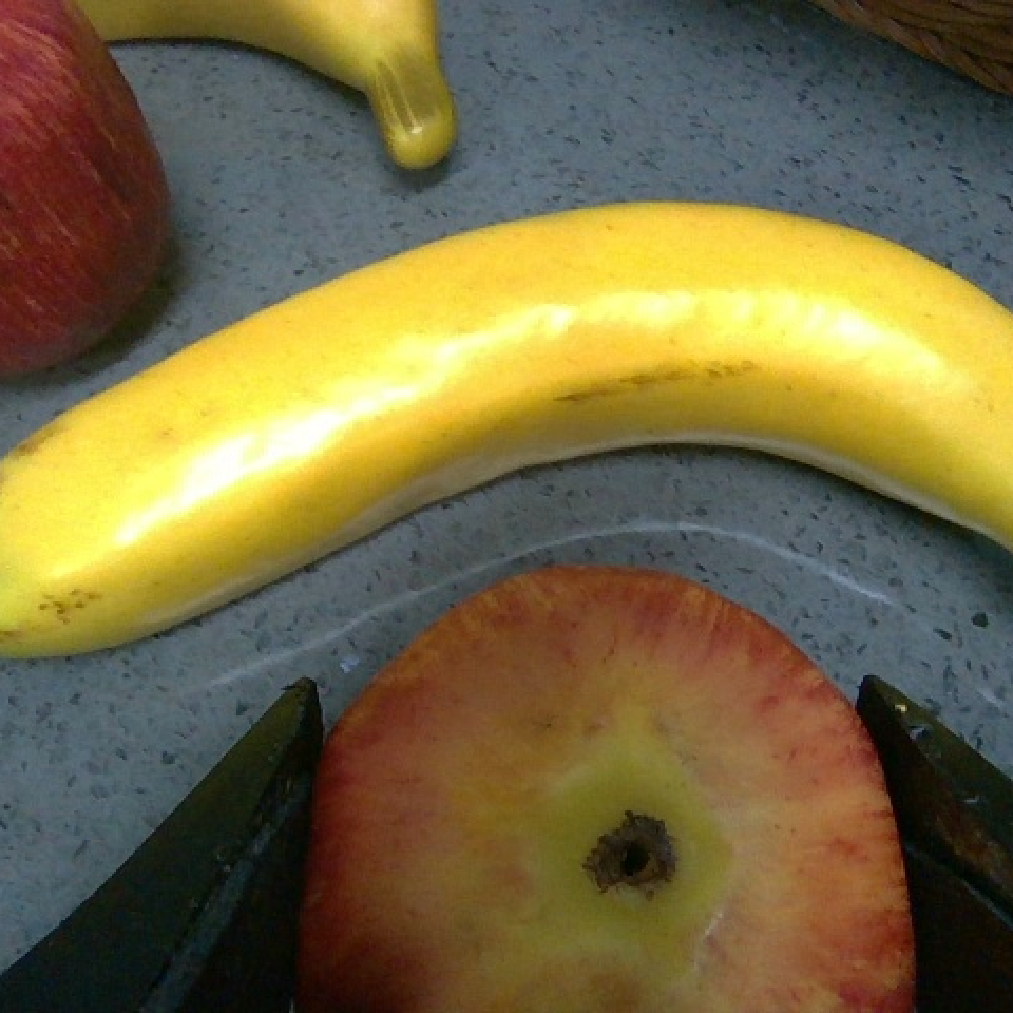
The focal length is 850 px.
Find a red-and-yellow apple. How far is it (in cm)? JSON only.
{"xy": [602, 800], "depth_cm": 7.7}
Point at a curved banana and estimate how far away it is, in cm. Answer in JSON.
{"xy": [475, 357], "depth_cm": 12.9}
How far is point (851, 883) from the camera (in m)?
0.075
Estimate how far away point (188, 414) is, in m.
0.127
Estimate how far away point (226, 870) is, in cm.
6.9
